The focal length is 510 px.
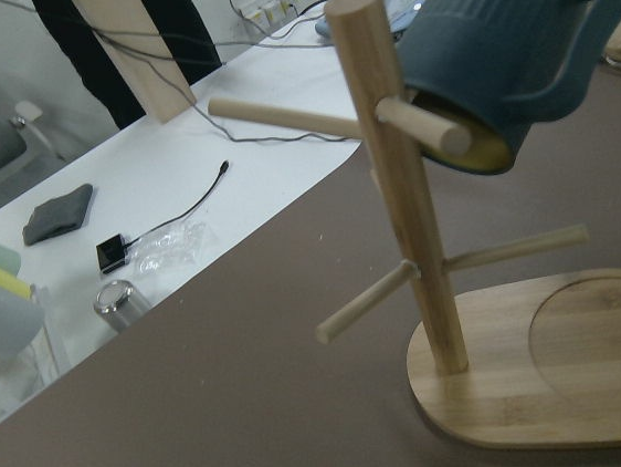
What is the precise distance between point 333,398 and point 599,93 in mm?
445

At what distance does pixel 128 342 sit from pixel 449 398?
329mm

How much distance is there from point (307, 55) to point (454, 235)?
76.5 centimetres

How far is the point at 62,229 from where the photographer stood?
908mm

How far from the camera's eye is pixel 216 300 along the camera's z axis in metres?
0.531

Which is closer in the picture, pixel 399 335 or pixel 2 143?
pixel 399 335

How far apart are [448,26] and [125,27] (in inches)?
36.01

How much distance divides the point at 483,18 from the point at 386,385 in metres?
0.274

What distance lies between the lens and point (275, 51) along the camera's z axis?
3.966ft

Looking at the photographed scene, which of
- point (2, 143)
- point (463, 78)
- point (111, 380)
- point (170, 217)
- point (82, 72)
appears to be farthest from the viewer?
point (2, 143)

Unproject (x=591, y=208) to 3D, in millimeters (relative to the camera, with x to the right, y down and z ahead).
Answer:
(253, -22, 454)

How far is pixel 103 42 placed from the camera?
3.293 feet

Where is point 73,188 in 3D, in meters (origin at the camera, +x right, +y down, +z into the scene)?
(-0.463, -0.087, 1.022)

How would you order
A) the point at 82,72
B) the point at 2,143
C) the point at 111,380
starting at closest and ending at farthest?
the point at 111,380
the point at 82,72
the point at 2,143

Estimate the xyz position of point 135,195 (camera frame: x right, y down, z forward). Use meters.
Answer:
(-0.311, -0.067, 0.925)

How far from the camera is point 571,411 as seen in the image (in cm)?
33.1

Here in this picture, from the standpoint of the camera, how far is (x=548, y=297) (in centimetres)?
39.4

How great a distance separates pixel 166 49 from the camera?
105.3 centimetres

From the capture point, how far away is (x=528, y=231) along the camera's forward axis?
0.459 meters

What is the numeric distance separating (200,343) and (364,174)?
26.3 centimetres

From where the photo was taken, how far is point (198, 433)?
1.397ft

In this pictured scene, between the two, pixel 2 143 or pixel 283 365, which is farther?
pixel 2 143

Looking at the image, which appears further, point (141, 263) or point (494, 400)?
point (141, 263)
